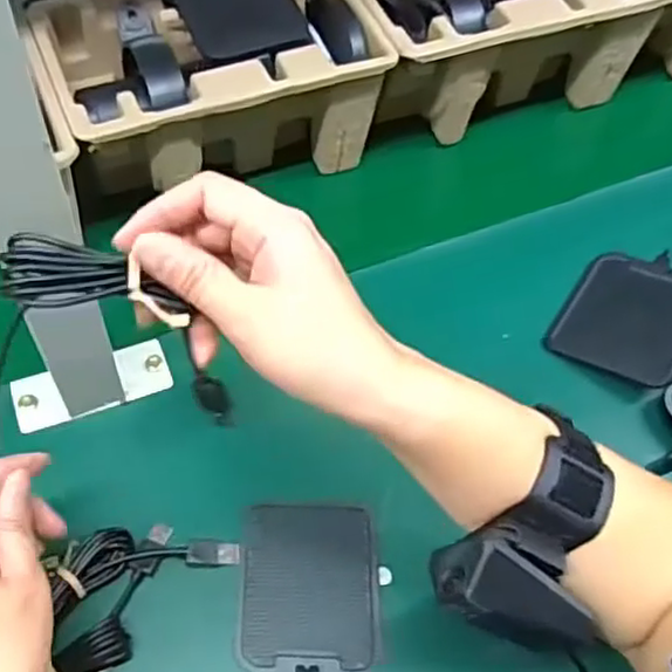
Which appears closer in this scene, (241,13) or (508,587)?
(508,587)

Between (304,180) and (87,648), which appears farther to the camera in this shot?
(304,180)

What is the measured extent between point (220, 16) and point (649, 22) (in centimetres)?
32.4

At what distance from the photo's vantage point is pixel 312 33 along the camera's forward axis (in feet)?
1.844

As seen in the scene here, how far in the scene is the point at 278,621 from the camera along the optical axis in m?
0.419

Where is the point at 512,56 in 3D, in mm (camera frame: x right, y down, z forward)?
(135, -218, 633)

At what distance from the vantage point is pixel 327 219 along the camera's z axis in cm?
65.4

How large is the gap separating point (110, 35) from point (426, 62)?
0.227 metres

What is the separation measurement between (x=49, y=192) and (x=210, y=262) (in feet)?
0.251

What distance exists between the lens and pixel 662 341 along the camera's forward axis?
52.9cm

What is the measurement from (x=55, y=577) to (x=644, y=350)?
1.286 feet

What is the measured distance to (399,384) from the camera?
0.306 metres

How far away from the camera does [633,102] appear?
0.732 m

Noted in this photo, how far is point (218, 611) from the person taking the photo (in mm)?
419

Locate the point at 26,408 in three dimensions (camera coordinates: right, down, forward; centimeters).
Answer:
(-19.6, 4.6, 47.1)

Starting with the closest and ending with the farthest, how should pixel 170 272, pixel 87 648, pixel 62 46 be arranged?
pixel 170 272 → pixel 87 648 → pixel 62 46

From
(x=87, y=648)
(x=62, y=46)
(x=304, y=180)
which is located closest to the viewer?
(x=87, y=648)

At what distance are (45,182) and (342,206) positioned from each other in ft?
1.207

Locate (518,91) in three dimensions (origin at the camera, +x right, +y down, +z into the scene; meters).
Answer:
(0.147, -0.201, 0.667)

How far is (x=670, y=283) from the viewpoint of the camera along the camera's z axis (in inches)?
21.73

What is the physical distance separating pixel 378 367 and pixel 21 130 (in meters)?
0.166

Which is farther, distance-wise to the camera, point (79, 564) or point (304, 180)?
point (304, 180)

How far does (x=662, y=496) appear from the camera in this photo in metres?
0.357
